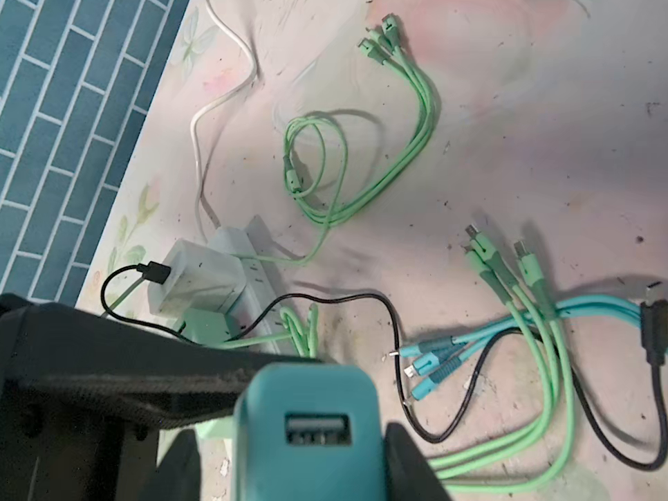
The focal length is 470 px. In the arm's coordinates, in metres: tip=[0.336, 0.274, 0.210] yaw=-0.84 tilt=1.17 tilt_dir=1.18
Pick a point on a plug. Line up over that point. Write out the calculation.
Plug: pixel (308, 473)
Spot straight below the gripper: (277, 449)
Gap right in the image ≈ 0.013 m
Gap up in the image ≈ -0.004 m
Image right, in the arm's axes = (cos(yaw), sin(yaw)) = (cos(-0.84), sin(-0.84)) = (0.667, -0.745)
Image up, in the arm's axes = (-sin(yaw), cos(yaw)) = (0.745, 0.667)
Move = gap right × image right + gap up × image up = 0.013 × (0.667, -0.745) + (-0.004) × (0.745, 0.667) = (0.006, -0.012) m
Target = tip + move = (0.336, 0.274) + (0.006, -0.012) = (0.342, 0.262) m
Length of the move = √(0.006² + (-0.012)²) = 0.013 m
Lined up to begin with (within 0.02 m)? 0.013 < 0.02, so yes
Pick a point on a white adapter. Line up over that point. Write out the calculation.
White adapter: pixel (196, 279)
Spot straight below the gripper: (277, 449)
Gap right in the image ≈ -0.208 m
Gap up in the image ≈ 0.109 m
Image right, in the arm's axes = (cos(yaw), sin(yaw)) = (cos(-0.84), sin(-0.84)) = (0.667, -0.745)
Image up, in the arm's axes = (-sin(yaw), cos(yaw)) = (0.745, 0.667)
Move = gap right × image right + gap up × image up = -0.208 × (0.667, -0.745) + 0.109 × (0.745, 0.667) = (-0.058, 0.228) m
Target = tip + move = (0.336, 0.274) + (-0.058, 0.228) = (0.278, 0.502) m
Length of the move = √((-0.058)² + 0.228²) = 0.235 m
Lined up to begin with (within 0.02 m)? 0.235 ≥ 0.02, so no
